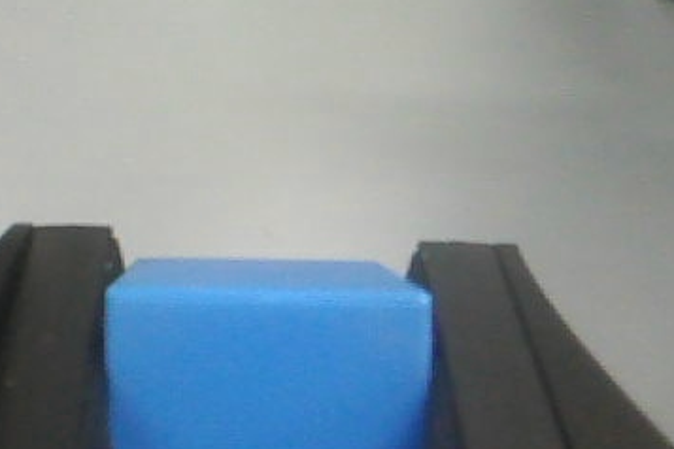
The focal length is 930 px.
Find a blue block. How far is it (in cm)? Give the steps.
Pixel: (269, 383)
Edge pixels: (112, 427), (424, 431)
Apparent size = √((424 − 112)² + (431 − 427)²) = 312 px
Actual size ≈ 3.3 cm
Distance = focal length × actual size ÷ apparent size = 930 × 3.3 ÷ 312 = 9.8 cm
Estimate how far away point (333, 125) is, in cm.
145.2
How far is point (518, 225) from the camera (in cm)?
136.7
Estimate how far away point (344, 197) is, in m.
1.37
